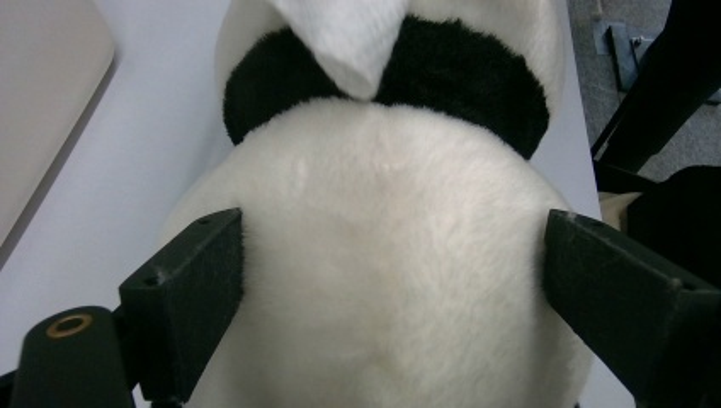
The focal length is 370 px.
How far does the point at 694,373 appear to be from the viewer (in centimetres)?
6.1

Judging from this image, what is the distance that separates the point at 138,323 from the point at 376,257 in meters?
0.052

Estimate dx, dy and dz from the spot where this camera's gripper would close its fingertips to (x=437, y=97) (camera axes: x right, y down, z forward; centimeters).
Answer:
(1.7, -4.4, 1.3)

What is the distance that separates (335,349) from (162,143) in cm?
19.4

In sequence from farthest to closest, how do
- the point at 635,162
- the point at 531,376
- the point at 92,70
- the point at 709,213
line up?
the point at 635,162
the point at 709,213
the point at 92,70
the point at 531,376

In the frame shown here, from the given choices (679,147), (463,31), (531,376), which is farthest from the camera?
(679,147)

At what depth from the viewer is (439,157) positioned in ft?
0.323

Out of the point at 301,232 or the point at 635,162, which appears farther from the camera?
the point at 635,162

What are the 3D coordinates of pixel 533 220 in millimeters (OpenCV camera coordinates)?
(46, 4, 99)

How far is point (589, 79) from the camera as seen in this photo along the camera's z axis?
1.170 meters

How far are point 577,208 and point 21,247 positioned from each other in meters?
0.308

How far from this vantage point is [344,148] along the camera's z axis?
0.099 meters

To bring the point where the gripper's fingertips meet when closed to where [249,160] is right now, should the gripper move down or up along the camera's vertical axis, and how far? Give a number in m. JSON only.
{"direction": "up", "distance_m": 0.020}

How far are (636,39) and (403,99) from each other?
1.497m

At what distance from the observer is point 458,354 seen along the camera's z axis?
87mm

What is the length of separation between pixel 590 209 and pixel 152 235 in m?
0.247

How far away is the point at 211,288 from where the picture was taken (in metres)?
0.078

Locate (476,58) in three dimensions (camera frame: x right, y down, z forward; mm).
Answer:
(39, -49, 123)

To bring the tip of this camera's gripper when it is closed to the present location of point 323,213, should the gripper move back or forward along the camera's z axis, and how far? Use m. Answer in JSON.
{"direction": "back", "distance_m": 0.018}

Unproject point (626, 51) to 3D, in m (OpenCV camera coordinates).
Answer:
(0.862, -0.495, 1.188)

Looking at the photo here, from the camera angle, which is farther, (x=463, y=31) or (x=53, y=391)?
(x=463, y=31)

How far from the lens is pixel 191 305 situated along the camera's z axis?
69mm

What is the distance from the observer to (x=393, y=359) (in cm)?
8.7

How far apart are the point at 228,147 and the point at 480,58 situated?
16.1cm

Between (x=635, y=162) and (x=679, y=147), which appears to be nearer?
(x=635, y=162)

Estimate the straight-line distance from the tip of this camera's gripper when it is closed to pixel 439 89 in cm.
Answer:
5.1

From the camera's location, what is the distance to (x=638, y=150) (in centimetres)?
45.5
